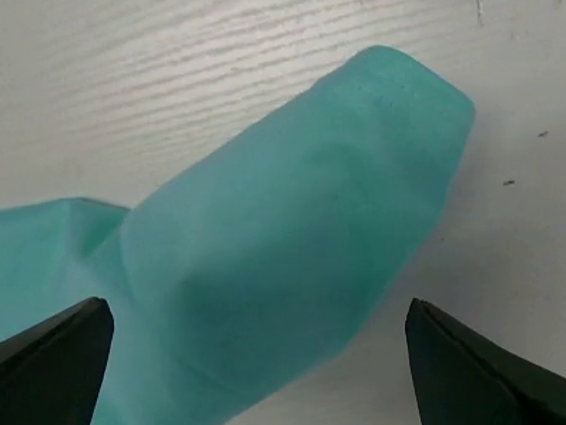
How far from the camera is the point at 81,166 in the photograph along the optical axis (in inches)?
9.75

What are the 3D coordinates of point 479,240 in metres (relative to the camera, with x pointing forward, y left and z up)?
(0.230, -0.081, -0.012)

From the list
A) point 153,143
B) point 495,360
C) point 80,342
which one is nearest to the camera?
point 495,360

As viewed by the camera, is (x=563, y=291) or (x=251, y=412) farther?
(x=251, y=412)

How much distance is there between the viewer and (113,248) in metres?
0.23

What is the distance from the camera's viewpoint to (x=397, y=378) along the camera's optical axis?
0.803ft

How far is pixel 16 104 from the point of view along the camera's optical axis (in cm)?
24.7

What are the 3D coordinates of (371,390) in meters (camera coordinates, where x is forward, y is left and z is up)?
(0.247, -0.040, -0.080)

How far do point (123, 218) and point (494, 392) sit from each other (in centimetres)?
18.4

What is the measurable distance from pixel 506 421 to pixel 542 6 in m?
0.18

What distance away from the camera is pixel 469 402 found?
0.10m

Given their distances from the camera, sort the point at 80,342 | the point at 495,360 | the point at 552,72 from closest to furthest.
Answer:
the point at 495,360
the point at 80,342
the point at 552,72

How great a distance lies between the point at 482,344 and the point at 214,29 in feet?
0.56

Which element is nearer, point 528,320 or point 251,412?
point 528,320

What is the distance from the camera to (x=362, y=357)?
245 mm

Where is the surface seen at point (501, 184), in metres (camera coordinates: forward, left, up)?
(0.226, -0.088, 0.011)

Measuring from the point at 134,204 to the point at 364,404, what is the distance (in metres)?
0.14

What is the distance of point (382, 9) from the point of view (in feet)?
0.73

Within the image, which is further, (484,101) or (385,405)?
(385,405)

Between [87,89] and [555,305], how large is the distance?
0.22m

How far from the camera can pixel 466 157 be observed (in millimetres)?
226

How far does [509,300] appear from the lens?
0.23 m

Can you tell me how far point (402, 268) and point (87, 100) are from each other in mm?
153
